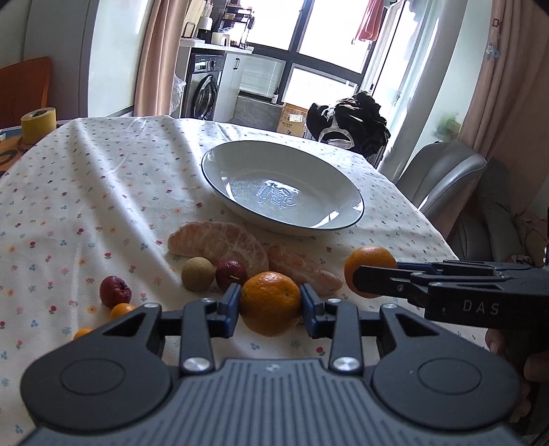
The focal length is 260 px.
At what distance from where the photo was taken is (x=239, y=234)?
0.23m

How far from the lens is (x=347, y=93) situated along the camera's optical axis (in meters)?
2.46

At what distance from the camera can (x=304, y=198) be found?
0.34 m

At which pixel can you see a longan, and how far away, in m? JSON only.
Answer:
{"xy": [198, 274], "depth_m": 0.188}

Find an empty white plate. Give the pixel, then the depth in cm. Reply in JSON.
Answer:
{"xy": [240, 161], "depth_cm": 34.9}

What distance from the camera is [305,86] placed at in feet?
8.28

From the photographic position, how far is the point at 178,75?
1.32 m

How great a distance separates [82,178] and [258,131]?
380 millimetres

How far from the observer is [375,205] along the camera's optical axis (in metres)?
0.40

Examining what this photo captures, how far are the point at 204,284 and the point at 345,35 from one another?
9.489ft

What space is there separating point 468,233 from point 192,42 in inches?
76.79

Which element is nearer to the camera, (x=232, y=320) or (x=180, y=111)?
(x=232, y=320)

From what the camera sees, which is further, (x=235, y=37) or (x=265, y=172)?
(x=235, y=37)

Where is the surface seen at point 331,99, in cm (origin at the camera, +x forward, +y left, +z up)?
(253.9, -67.2, 144.9)

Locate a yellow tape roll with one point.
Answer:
[38, 124]

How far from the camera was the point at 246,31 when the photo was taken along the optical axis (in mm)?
2110

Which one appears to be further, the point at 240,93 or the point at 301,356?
the point at 240,93

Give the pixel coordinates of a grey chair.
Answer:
(443, 172)

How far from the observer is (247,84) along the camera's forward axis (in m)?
2.57

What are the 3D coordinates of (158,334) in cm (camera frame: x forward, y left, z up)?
(8.1, 4.1, -3.8)

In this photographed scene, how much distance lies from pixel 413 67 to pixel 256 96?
1868mm
